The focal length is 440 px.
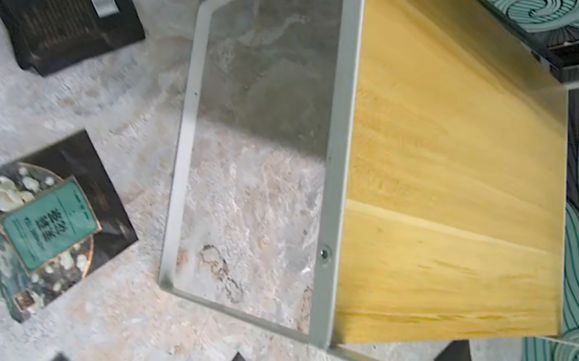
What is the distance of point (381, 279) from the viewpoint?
0.210 meters

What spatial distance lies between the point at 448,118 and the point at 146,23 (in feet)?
0.689

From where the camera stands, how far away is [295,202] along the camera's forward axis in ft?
1.321

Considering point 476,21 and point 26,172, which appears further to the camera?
point 476,21

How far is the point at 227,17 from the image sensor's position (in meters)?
0.352

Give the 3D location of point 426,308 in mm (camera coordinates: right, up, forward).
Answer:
(70, -62, 238)

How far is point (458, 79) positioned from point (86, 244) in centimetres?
24.7

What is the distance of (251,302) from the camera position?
0.364 m

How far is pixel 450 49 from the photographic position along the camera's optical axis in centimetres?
26.3

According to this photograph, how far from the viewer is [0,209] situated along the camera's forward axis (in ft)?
0.765

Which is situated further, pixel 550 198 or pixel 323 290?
pixel 550 198

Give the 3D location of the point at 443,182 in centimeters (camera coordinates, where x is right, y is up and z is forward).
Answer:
(8.4, -0.1, 25.3)

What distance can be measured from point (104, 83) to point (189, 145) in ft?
0.245

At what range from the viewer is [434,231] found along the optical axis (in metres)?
0.245

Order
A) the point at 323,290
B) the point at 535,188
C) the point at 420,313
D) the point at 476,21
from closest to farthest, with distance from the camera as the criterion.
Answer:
the point at 323,290, the point at 420,313, the point at 476,21, the point at 535,188

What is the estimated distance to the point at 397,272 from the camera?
22.0cm

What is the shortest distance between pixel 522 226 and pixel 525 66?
0.364 ft

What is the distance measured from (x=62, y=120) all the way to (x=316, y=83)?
0.241 m

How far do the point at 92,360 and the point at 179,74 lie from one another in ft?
0.639

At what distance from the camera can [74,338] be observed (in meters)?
0.265

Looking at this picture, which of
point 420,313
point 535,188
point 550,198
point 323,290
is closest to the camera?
point 323,290

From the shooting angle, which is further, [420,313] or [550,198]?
[550,198]

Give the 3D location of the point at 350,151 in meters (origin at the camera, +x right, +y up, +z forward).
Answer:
(0.025, 0.012, 0.195)
